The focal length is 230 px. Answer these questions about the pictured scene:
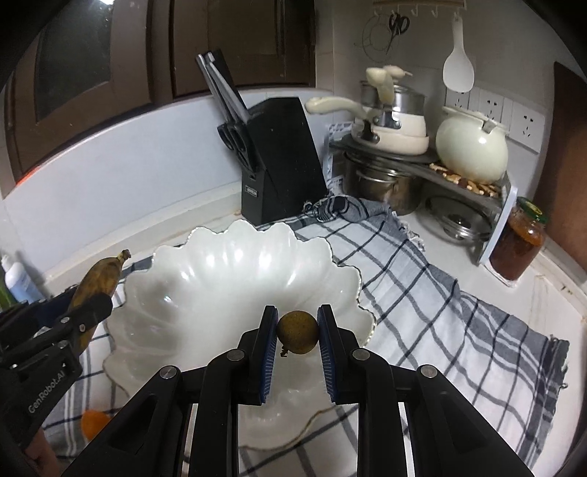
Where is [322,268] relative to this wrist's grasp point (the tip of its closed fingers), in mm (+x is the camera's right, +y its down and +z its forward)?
(30, -18, 143)

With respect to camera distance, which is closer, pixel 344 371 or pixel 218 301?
pixel 344 371

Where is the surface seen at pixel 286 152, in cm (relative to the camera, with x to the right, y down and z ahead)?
(-1.7, -16.5, 34.9)

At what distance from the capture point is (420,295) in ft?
0.920

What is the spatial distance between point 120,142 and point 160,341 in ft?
1.072

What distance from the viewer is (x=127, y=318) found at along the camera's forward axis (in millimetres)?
204

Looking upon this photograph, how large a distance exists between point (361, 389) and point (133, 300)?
0.904ft

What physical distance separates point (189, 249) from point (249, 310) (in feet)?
0.395

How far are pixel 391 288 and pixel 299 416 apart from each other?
0.709 ft

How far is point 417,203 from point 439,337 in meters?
0.329

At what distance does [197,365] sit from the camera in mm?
215

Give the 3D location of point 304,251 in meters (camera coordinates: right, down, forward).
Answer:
(0.009, -0.002, 0.289)

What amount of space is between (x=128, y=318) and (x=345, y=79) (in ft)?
2.136

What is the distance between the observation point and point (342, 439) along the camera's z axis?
0.158 metres

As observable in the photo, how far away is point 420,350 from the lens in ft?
0.737

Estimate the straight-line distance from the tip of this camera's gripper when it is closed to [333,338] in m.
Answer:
0.047

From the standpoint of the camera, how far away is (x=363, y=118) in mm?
350

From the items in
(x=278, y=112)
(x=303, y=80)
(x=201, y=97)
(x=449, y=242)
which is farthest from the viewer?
(x=303, y=80)

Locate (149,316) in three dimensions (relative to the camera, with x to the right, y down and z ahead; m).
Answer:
(-0.186, 0.080, 0.234)

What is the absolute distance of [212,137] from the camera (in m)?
0.368

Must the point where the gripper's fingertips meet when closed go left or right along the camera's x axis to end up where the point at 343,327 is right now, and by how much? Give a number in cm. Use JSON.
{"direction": "right", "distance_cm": 4.7}

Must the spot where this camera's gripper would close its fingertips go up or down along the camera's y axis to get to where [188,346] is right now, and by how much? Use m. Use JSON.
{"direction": "down", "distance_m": 0.075}

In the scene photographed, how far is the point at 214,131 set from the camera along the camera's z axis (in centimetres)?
36.3

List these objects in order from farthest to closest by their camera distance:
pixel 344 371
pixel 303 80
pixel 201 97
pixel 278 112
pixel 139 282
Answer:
pixel 303 80, pixel 201 97, pixel 278 112, pixel 139 282, pixel 344 371

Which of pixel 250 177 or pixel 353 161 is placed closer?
pixel 250 177

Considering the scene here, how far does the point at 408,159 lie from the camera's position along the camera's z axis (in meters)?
0.367
